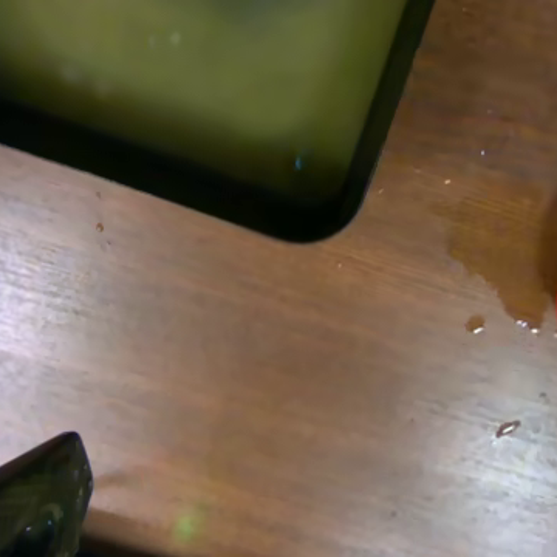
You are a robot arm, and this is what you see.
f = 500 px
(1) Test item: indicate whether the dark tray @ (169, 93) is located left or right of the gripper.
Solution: Left
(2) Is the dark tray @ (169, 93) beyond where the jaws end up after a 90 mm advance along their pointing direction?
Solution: Yep
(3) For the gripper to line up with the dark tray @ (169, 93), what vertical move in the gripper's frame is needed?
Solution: Up by 49 mm
